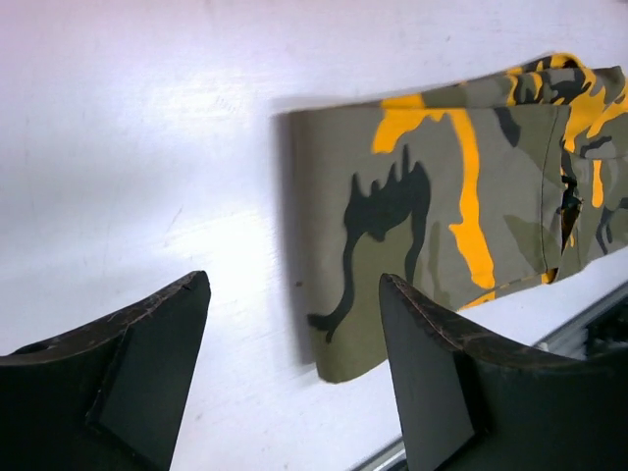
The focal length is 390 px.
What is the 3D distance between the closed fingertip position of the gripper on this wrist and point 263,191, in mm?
128

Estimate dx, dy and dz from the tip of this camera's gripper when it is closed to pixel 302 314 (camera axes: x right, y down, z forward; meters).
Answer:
(0.002, 0.042, 0.153)

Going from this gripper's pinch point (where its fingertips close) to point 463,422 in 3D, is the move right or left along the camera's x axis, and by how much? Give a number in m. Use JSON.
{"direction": "right", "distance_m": 0.033}

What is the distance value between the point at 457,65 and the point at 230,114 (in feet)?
0.72

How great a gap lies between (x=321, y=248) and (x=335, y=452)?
20.9 cm

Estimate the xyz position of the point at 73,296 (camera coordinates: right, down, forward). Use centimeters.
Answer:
(-13.1, 3.2, 21.5)

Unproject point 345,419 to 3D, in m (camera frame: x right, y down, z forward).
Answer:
(0.037, 0.167, 0.356)

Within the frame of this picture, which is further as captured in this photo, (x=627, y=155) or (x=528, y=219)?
(x=627, y=155)

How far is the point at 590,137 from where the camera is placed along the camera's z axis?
481 mm

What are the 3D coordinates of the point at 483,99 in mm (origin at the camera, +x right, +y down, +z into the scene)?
(163, -129, 353)

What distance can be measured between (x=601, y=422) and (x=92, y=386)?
0.08 metres

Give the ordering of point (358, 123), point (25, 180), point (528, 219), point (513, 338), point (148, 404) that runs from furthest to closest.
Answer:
1. point (513, 338)
2. point (528, 219)
3. point (358, 123)
4. point (25, 180)
5. point (148, 404)

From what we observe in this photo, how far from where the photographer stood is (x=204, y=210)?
24.6 cm

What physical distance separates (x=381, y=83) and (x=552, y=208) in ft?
0.88

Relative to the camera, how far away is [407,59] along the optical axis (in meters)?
0.31

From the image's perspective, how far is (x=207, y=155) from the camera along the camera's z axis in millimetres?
239

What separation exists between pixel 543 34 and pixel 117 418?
0.50 metres

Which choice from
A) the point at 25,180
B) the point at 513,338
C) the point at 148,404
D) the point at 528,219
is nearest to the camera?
the point at 148,404

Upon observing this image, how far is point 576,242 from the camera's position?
0.48 metres

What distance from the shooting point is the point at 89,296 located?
0.22 metres

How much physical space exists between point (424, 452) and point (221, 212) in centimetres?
19.3

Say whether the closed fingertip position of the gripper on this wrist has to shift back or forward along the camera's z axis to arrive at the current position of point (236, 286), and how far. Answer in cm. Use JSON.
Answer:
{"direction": "forward", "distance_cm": 11.9}

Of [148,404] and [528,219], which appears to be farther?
[528,219]

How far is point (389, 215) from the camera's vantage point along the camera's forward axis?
0.996ft

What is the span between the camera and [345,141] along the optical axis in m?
0.27

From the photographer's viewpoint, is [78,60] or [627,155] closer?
[78,60]

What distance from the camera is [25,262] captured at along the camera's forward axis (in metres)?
0.20
